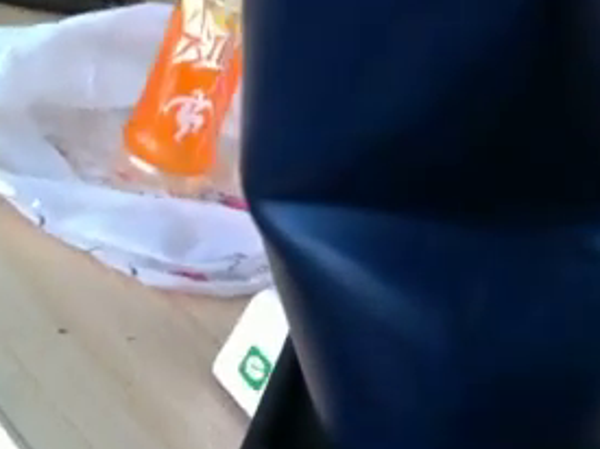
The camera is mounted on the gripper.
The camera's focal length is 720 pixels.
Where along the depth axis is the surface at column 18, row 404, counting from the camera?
approx. 31.4 cm
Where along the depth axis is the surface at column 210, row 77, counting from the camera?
approx. 53.5 cm
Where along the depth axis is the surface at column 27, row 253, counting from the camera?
approx. 41.5 cm
